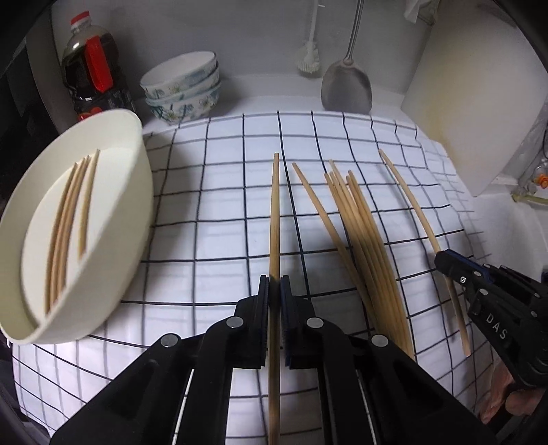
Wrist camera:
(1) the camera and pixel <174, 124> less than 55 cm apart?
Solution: yep
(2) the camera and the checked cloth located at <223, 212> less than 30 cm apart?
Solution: yep
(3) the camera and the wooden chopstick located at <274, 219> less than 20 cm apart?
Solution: yep
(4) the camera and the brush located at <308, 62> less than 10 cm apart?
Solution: nope
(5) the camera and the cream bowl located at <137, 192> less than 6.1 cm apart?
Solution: nope
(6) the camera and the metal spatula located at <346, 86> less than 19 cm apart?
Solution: nope
